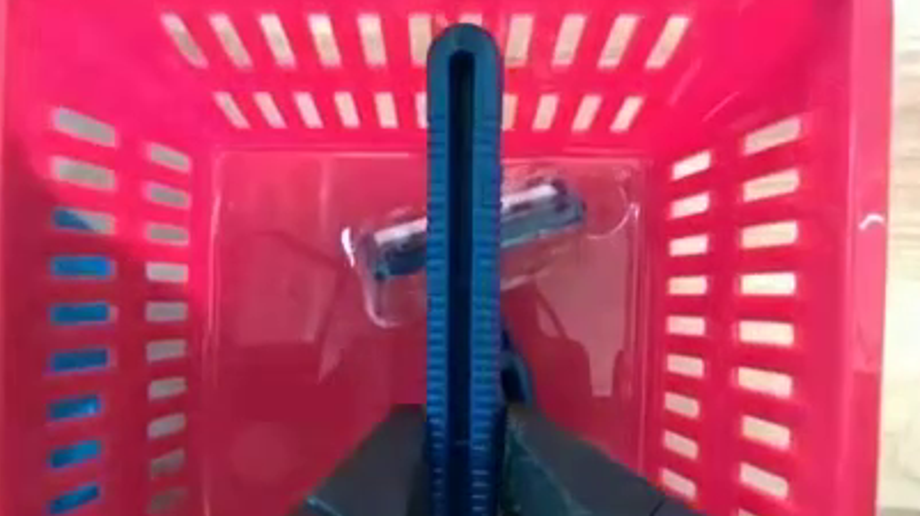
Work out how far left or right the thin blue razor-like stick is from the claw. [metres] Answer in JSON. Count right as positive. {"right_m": -0.004}
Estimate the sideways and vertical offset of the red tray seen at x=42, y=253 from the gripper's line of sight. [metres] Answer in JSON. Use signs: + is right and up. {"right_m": -0.062, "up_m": 0.028}
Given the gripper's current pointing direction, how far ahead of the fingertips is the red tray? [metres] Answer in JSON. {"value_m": 0.005}
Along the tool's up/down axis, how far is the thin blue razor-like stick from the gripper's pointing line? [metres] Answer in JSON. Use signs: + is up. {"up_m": 0.039}
